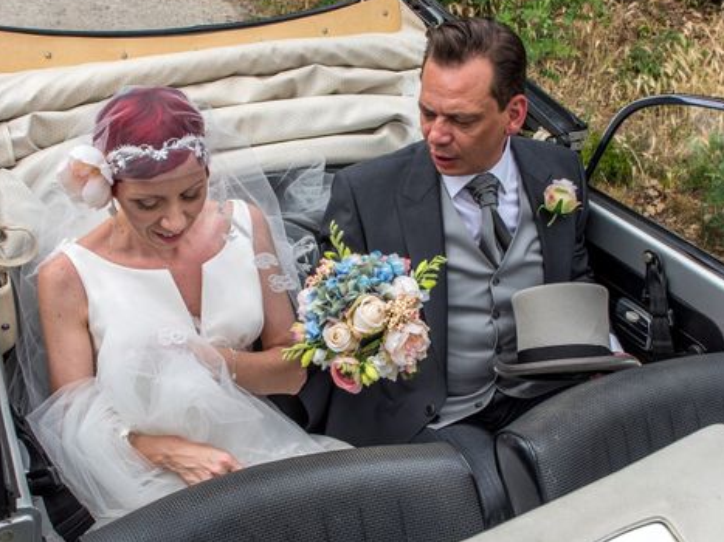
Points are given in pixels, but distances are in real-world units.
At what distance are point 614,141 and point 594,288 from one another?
2635 mm

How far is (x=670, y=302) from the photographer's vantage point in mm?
2777

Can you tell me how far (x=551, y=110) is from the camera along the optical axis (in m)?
3.17

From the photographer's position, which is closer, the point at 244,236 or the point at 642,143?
the point at 244,236

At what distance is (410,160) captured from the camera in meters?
2.83

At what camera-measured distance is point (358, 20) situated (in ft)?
12.5

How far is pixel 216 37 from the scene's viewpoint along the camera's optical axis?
3.59 meters

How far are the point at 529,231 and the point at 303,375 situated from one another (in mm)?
738

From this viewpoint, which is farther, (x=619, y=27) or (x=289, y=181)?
(x=619, y=27)

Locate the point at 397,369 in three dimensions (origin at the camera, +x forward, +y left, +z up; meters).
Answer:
(2.45, -0.09, -0.24)

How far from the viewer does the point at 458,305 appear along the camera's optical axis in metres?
2.77

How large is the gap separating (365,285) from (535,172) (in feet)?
2.44

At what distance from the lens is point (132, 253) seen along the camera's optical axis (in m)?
2.61

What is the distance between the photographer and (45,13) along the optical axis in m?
6.75

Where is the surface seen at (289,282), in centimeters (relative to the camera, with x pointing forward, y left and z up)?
(279, 20, -3)

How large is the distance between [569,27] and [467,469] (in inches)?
182

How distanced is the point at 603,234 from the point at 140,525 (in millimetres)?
1698

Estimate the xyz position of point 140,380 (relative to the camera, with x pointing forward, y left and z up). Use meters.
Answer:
(2.48, 0.54, -0.27)

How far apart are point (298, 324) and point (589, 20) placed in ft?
14.2

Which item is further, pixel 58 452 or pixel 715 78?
pixel 715 78

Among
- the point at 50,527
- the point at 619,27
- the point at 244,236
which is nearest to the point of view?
the point at 50,527

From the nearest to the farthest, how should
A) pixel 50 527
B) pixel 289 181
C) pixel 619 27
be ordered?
pixel 50 527, pixel 289 181, pixel 619 27

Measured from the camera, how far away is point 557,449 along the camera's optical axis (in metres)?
2.03
